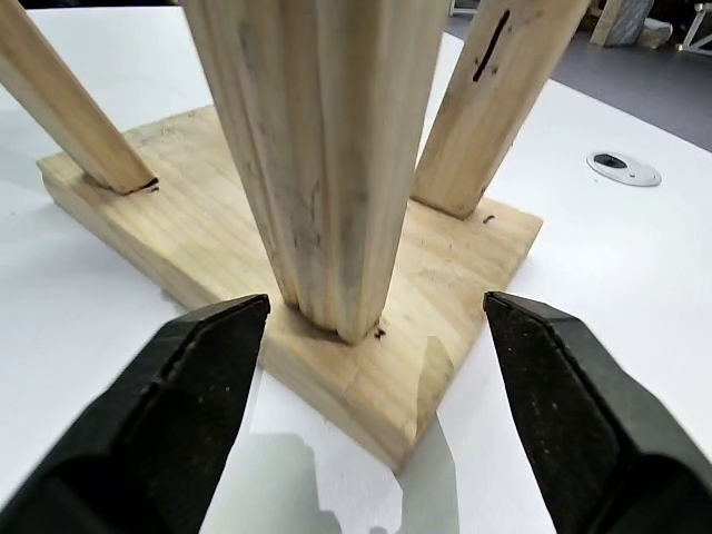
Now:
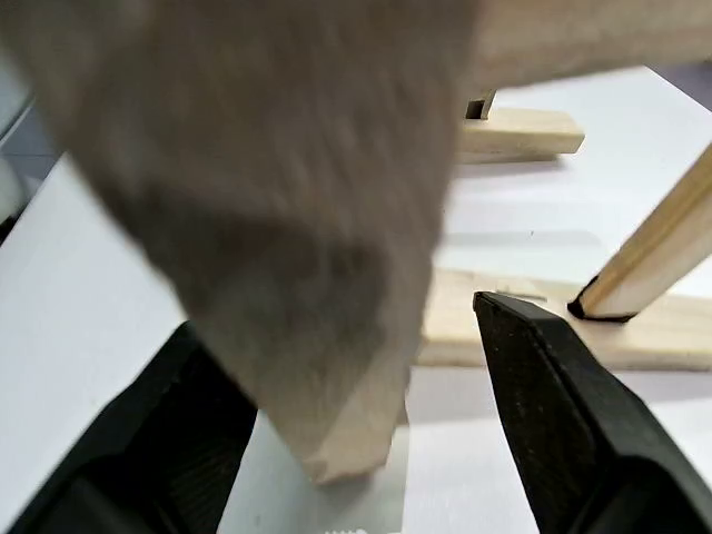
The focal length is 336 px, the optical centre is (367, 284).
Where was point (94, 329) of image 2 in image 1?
out of view
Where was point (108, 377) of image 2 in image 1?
out of view
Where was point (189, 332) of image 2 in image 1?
on the gripper
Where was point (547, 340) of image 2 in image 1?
on the gripper
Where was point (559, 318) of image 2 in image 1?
on the gripper
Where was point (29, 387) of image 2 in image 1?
out of view
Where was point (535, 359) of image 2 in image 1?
on the gripper
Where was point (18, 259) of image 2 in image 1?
out of view
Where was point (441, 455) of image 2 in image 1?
out of view
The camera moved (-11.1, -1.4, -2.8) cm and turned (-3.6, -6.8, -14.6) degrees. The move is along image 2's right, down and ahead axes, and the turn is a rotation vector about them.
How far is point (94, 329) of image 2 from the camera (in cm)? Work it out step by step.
Match in image 1: out of view, so can't triangulate
Estimated depth ≈ 14.7 cm
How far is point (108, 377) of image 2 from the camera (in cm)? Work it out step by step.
Match in image 1: out of view, so can't triangulate
Estimated depth ≈ 13.5 cm
